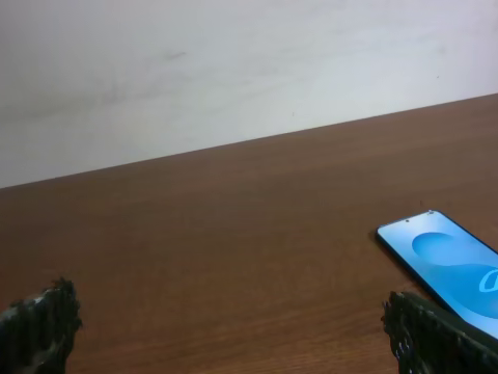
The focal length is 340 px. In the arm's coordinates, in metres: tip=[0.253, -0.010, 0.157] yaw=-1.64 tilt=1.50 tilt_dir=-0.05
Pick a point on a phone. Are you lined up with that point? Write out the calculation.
Phone: pixel (471, 279)
Going straight down, the gripper lands: below the image
Offset right in the image: about 0.168 m
Offset up in the image: about 0.139 m
Image right, in the arm's axes = (cos(yaw), sin(yaw)) = (cos(-1.64), sin(-1.64)) = (-0.069, -0.998)
Image up, in the arm's axes = (-sin(yaw), cos(yaw)) = (0.998, -0.069)
Move = offset right * image right + offset up * image up = 0.168 * (-0.069, -0.998) + 0.139 * (0.998, -0.069) = (0.127, -0.177) m
Target = tip + move = (0.253, -0.010) + (0.127, -0.177) = (0.380, -0.187) m
Distance to move = sqrt(0.127^2 + (-0.177)^2) = 0.218 m
Lined up (within 0.02 m)? 0.218 >= 0.02, so no
